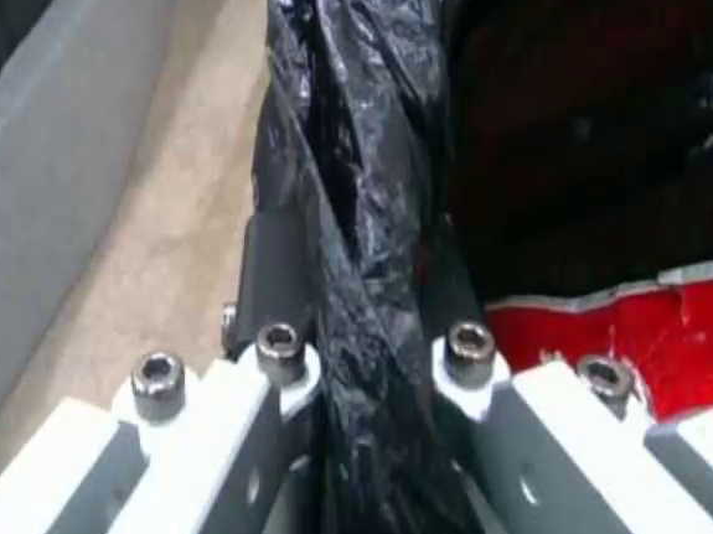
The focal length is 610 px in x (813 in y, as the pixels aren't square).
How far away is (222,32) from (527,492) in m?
0.89

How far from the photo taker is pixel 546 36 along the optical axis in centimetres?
16.4

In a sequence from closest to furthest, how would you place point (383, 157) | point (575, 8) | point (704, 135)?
1. point (383, 157)
2. point (575, 8)
3. point (704, 135)

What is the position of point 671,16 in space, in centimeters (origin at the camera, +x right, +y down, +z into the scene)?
(8.6, -5.2, 17.1)

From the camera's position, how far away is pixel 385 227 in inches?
3.97

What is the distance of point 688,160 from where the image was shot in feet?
0.66

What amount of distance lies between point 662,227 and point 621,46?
0.06 metres

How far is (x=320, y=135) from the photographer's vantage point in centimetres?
11.2

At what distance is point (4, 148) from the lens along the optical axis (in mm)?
508

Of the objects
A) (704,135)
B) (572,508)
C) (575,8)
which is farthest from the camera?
(704,135)

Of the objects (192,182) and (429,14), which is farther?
(192,182)

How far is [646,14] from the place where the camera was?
0.17 meters

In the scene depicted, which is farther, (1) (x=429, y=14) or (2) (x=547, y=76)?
(2) (x=547, y=76)

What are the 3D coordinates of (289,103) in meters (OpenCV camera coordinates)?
(-0.013, -0.024, 0.114)

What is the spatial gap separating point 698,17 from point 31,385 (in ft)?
1.92

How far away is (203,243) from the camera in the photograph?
63.9cm

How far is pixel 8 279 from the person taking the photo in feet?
1.73

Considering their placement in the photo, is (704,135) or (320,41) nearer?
(320,41)

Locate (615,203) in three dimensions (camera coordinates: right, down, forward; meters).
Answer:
(0.085, -0.016, 0.210)

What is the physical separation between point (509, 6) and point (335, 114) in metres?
0.06

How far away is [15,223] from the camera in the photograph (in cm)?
52.8

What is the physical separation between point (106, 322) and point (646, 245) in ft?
1.72

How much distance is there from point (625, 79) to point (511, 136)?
0.111ft
